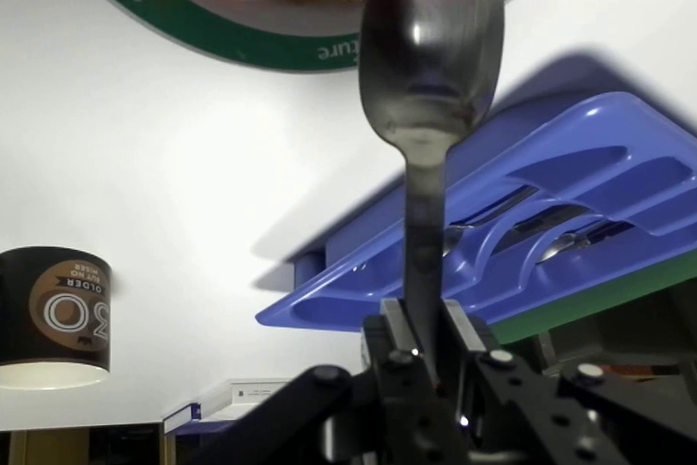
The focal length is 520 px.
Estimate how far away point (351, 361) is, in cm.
88.8
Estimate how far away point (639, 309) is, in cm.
177.1
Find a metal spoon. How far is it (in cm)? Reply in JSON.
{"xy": [432, 40], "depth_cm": 13.9}
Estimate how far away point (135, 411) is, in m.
1.069
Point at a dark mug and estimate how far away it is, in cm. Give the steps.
Location: (42, 345)
Opposite edges: (13, 249), (13, 388)
Apparent size = 388 - 249 = 139 px
Physical size ≈ 10.4 cm
Distance from the camera = focal length · physical size / apparent size = 520 · 10.4 / 139 = 38.9 cm
